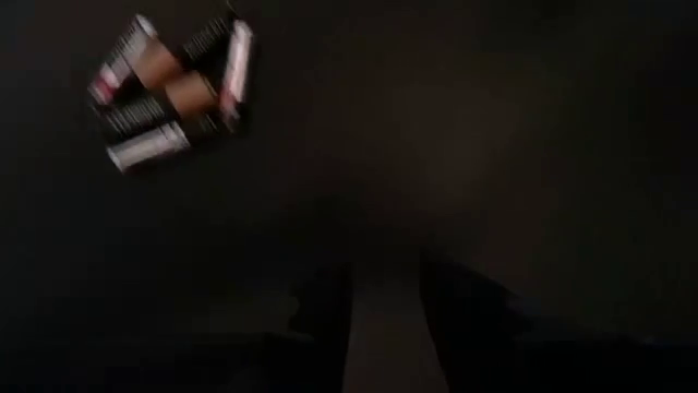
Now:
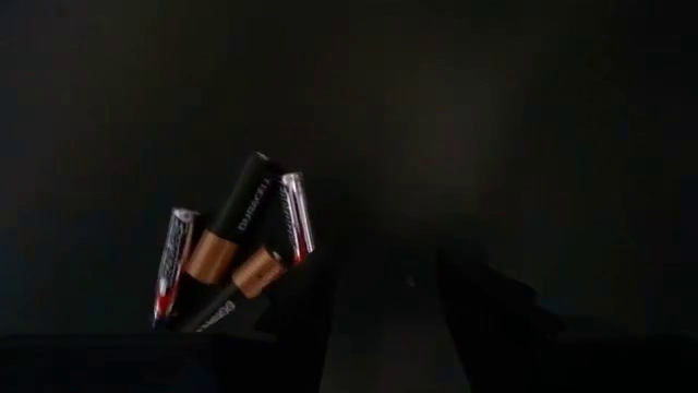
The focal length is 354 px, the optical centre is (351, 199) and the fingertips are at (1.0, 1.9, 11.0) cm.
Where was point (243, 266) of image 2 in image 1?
[179, 84]
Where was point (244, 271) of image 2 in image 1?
[180, 89]
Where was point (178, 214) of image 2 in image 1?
[140, 19]
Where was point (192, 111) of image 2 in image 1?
out of view
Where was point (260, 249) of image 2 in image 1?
[194, 73]
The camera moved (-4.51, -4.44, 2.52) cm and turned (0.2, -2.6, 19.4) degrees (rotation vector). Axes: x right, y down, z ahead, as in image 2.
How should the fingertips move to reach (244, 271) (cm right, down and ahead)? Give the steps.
In image 1: (180, 89)
Lens distortion: small
Without the rotation = (180, 89) rotated by (-0.2, 2.6, -19.4) degrees = (174, 152)
Parallax in y = 152 - 271 = -119 px
Pixels from centre = 152 - 199 = -47 px
Depth = (focal length * move down - pixels from centre * move ahead) / parallax = (354 * (-4.44) - (-47) * 2.52) / (-119) = (-1571.76 - (-118.44)) / (-119) = -1453.32 / (-119) = 12.2 cm
Right of the camera = (x - centre x) * depth / focal length = (244 - 351) * 12.2 / 354 = -3.7 cm
Down from the camera = (y - centre y) * depth / focal length = (271 - 199) * 12.2 / 354 = 2.5 cm
From the fingertips = (right, down, depth) - fingertips = (-3.7, 2.5, 12.2) - (1.0, 1.9, 11.0) = (-4.7, 0.6, 1.2) cm
Between the fingers? maybe
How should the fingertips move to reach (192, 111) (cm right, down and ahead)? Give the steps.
In image 1: out of view, so can't triangulate
Depth ≈ 14.2 cm
Right of the camera = (x - centre x) * depth / focal length = (192 - 351) * 14.2 / 354 = -6.4 cm
Down from the camera = (y - centre y) * depth / focal length = (111 - 199) * 14.2 / 354 = -3.5 cm
From the fingertips = (right, down, depth) - fingertips = (-6.4, -3.5, 14.2) - (1.0, 1.9, 11.0) = (-7.4, -5.4, 3.2) cm
Between the fingers? no
